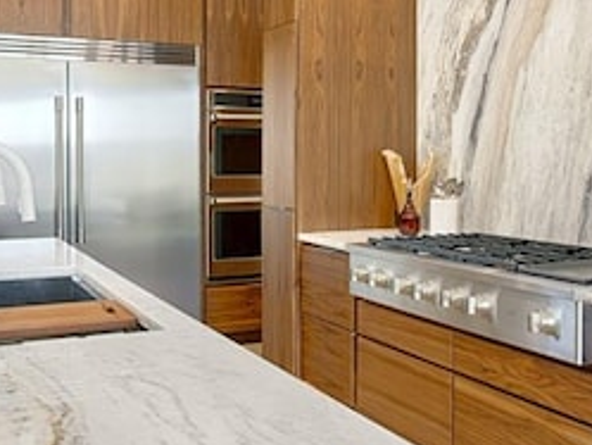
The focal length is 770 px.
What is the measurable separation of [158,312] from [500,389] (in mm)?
1346

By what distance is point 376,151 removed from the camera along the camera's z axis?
3.85 m

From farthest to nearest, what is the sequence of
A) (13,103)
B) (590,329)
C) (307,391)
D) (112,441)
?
(13,103) → (590,329) → (307,391) → (112,441)

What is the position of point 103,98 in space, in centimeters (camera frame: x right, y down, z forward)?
(-114, -73, 446)

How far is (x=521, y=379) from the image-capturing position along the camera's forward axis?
8.16 feet

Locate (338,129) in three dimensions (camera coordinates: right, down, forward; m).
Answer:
(0.20, -0.46, 3.73)

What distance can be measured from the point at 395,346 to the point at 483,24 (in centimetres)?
149

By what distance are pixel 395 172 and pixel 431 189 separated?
0.20m

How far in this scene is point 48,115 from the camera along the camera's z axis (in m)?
4.31

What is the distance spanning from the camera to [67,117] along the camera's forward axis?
4.36 m

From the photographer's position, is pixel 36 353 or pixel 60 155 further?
pixel 60 155

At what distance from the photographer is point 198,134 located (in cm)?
477

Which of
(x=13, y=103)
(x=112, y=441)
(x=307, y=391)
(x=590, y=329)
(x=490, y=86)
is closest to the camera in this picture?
(x=112, y=441)

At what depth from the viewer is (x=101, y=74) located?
14.6ft

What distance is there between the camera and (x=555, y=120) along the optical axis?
312 centimetres

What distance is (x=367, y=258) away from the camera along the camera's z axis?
315cm

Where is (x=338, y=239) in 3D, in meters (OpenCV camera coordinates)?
(0.19, 0.07, 3.55)

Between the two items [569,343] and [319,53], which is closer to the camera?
[569,343]

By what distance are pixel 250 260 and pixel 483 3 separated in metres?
2.24

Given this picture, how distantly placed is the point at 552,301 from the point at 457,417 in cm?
67

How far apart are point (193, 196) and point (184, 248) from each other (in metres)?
0.33

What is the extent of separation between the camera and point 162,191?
466 cm

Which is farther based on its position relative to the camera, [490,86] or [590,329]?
[490,86]
